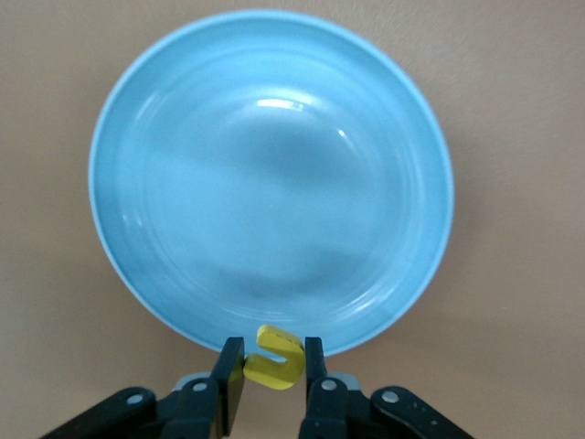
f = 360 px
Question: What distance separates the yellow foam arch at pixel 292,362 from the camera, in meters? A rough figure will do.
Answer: Somewhere near 0.15m.

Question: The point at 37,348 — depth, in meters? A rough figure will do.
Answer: Roughly 0.27m from the viewpoint.

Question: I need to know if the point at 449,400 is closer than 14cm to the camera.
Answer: no

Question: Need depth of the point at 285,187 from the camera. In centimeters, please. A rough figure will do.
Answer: I'd say 21cm.

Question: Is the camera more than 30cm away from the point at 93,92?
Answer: no

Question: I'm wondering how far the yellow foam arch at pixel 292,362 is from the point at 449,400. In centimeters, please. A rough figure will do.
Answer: approx 17cm

